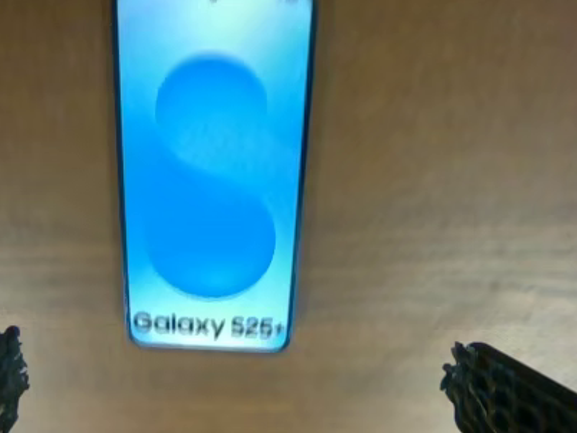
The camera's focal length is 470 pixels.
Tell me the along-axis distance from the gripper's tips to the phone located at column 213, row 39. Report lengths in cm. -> Around 11.3 centimetres.
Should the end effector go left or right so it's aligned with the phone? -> Left.
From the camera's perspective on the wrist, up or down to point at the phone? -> Up.
